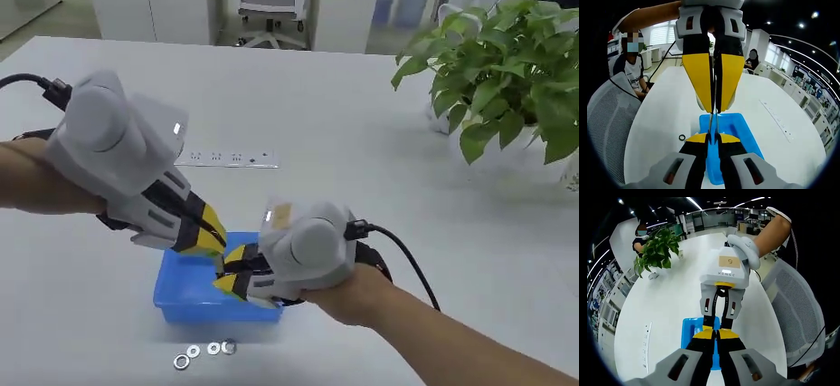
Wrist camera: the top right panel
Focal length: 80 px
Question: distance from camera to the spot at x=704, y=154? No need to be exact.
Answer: 6 centimeters

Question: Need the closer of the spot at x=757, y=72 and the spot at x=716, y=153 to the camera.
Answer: the spot at x=716, y=153

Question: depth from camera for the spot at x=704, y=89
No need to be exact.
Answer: 6 centimeters

